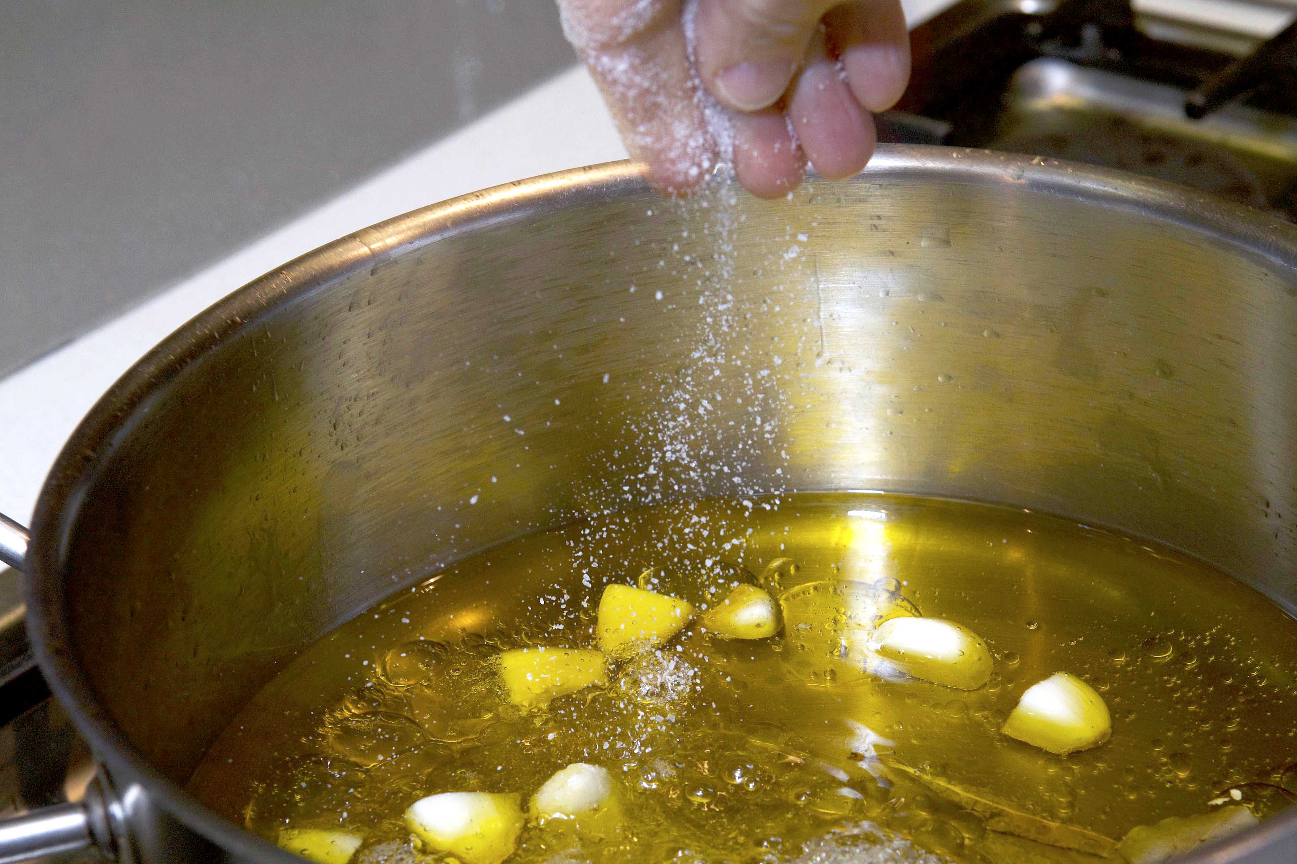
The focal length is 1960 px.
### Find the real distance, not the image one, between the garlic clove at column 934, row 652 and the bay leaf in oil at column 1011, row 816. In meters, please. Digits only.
0.043

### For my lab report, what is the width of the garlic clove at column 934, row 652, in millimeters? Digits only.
12

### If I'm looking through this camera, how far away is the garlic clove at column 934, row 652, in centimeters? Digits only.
38.0

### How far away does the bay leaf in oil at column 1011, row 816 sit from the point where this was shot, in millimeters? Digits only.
348

